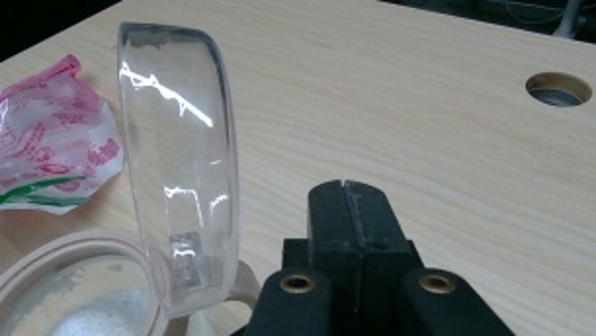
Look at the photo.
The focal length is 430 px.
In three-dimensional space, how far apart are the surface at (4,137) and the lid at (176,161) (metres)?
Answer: 0.327 metres.
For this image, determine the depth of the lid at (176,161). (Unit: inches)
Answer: 3.9 inches.
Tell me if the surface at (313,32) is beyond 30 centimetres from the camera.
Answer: Yes.
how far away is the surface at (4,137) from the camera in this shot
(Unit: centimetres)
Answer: 34.8 centimetres.
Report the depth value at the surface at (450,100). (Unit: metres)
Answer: 0.357 metres.
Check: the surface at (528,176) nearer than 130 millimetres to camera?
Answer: No.
